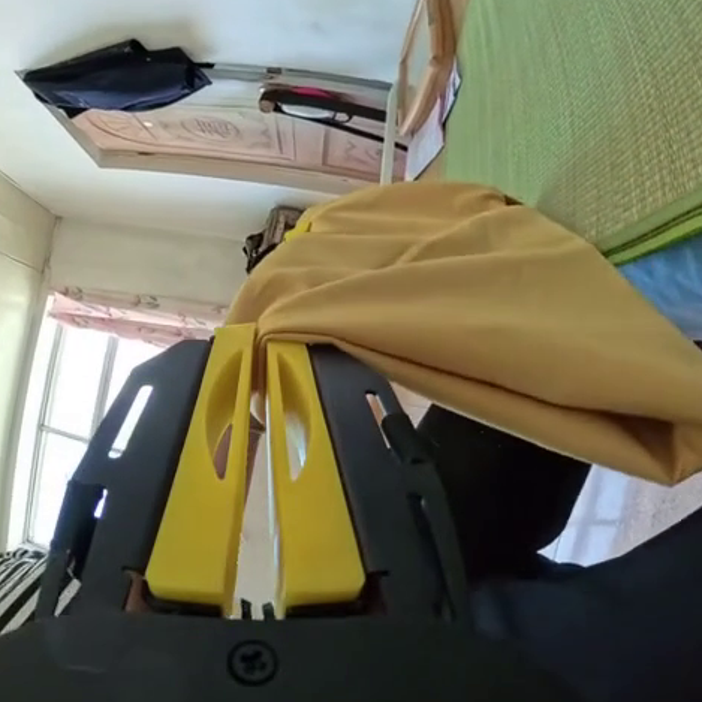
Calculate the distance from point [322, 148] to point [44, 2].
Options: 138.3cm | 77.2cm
138.3cm

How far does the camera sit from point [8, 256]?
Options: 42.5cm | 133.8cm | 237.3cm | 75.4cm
237.3cm

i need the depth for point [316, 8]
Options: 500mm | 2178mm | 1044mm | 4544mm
1044mm

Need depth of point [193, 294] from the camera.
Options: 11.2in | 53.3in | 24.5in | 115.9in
115.9in

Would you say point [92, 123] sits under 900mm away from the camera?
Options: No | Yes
No

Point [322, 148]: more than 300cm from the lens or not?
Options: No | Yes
No

